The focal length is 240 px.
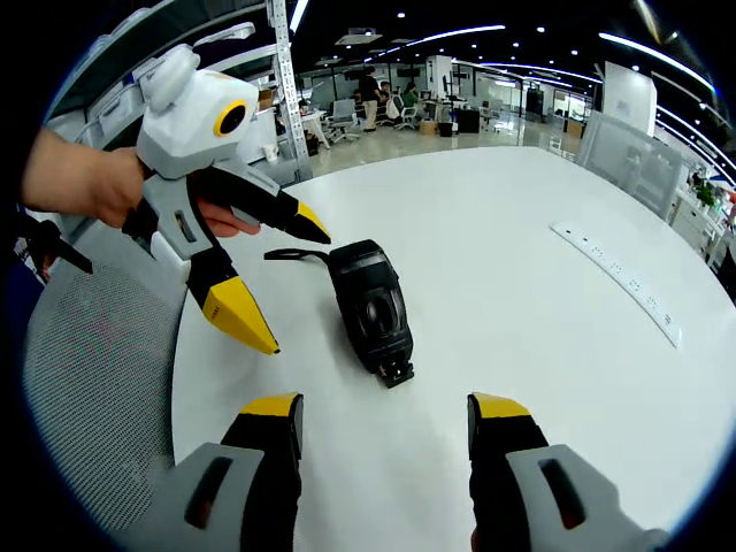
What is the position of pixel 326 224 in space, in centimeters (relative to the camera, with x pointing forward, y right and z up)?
(37.5, -8.1, 9.1)

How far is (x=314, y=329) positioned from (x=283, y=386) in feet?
0.216

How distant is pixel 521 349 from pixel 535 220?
251 millimetres

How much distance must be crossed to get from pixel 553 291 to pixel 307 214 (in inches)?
10.80

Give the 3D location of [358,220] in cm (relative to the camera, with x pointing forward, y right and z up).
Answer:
(37.2, -2.9, 9.6)

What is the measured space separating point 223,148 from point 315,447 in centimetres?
22.6

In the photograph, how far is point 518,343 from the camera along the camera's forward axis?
0.192m

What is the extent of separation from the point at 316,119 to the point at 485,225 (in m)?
4.169

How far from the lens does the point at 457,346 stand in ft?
0.662

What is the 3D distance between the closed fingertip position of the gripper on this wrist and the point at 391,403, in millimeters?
58

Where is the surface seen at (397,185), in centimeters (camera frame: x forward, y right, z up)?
(45.9, 4.0, 19.1)

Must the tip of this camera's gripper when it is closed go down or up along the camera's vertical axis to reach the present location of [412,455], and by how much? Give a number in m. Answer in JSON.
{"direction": "down", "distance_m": 0.062}

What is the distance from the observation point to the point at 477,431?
76 mm

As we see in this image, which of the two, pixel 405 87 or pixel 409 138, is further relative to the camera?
pixel 405 87

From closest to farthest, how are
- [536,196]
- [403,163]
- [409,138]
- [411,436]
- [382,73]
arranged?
[411,436] → [536,196] → [403,163] → [409,138] → [382,73]

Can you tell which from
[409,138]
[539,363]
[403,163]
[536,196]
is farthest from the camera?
[409,138]

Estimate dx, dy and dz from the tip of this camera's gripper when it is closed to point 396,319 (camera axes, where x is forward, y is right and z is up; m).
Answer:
(0.047, 0.010, 0.035)

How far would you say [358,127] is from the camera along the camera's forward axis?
4.452m

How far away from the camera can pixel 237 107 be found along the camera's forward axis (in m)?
0.100

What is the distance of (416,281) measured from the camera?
0.264 metres

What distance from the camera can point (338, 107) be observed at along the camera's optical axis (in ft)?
12.473

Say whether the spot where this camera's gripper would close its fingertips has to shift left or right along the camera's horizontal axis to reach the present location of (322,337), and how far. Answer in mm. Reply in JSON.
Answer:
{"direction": "left", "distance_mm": 56}

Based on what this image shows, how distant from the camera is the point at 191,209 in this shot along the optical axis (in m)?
0.108

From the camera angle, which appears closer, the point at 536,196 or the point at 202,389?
the point at 202,389

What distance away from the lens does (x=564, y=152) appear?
2.962 meters

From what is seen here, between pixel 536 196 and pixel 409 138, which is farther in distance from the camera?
pixel 409 138

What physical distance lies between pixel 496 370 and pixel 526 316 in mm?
71
